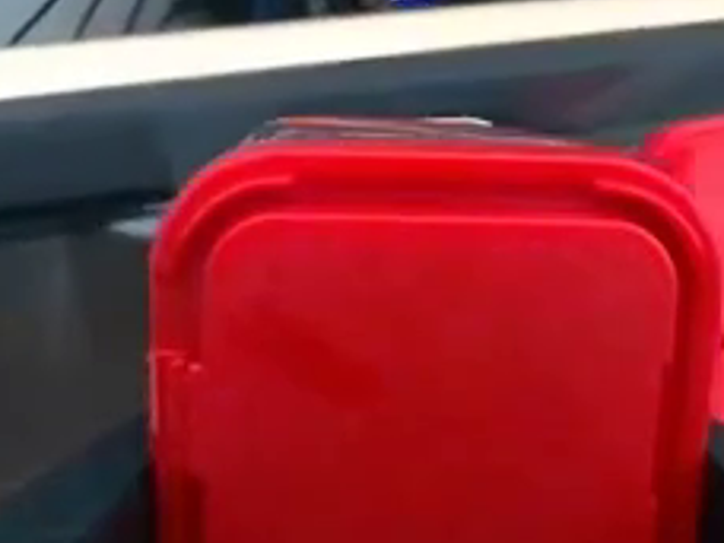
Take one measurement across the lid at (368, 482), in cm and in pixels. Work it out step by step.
True span ≈ 4.5 cm
Edges: (154, 482), (700, 482)
Apparent span = 700 - 154 = 546 px
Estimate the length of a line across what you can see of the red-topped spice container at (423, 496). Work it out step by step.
True span ≈ 4.6 cm
Edges: (154, 481), (703, 481)
Apparent span = 703 - 154 = 549 px
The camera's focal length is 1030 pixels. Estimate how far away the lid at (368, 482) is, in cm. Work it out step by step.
Distance = focal length × true span / apparent span = 1030 × 4.5 / 546 = 8.5 cm
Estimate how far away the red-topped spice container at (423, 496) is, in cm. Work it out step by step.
Distance = focal length × true span / apparent span = 1030 × 4.6 / 549 = 8.6 cm
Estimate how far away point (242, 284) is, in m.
0.08
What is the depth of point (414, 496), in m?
0.08
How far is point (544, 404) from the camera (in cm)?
8.2
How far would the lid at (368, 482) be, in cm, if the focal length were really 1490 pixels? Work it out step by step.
Distance = focal length × true span / apparent span = 1490 × 4.5 / 546 = 12.3 cm
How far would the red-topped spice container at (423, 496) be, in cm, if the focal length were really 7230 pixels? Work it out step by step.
Distance = focal length × true span / apparent span = 7230 × 4.6 / 549 = 60.6 cm
